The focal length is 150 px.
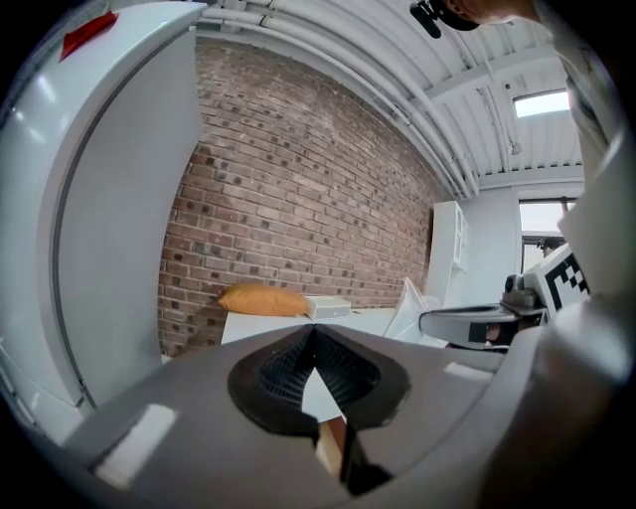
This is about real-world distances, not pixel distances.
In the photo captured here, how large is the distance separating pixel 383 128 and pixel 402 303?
5.559 ft

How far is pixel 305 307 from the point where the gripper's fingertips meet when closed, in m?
0.575

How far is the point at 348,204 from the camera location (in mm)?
956

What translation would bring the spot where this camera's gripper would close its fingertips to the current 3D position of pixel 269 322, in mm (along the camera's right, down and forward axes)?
(-194, 228, 451)

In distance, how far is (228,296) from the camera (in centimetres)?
51.2

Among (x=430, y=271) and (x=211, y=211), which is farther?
(x=430, y=271)

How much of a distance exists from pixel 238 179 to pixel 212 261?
0.416 m

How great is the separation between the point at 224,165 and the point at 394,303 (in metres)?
1.631

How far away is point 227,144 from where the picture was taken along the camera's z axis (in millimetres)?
599

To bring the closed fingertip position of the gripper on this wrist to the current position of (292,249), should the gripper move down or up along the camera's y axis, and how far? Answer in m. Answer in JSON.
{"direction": "up", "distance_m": 0.074}

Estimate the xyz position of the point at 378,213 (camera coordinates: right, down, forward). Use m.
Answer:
(0.483, -0.309, 1.098)

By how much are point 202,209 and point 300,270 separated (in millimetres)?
585

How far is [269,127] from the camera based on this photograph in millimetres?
686

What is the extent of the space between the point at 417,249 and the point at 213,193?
1798 millimetres

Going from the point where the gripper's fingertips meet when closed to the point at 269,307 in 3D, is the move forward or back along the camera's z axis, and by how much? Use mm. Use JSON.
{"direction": "forward", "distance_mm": 480}

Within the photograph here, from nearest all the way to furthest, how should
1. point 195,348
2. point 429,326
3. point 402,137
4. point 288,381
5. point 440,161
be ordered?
point 288,381 → point 429,326 → point 195,348 → point 402,137 → point 440,161

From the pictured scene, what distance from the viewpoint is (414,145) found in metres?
1.427

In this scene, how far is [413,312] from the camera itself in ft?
0.488

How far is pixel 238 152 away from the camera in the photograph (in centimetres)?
63.2

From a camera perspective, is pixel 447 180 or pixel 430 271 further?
pixel 447 180

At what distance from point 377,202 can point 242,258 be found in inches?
39.91

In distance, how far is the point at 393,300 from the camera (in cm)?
126.6

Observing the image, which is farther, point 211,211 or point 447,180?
point 447,180

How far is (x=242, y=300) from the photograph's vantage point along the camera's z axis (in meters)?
0.537

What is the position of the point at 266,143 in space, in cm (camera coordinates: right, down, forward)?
(-26.6, -59.4, 69.1)

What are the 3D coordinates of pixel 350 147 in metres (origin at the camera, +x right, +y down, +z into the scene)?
(0.250, -0.767, 0.949)

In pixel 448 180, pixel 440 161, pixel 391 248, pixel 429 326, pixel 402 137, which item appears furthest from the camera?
pixel 448 180
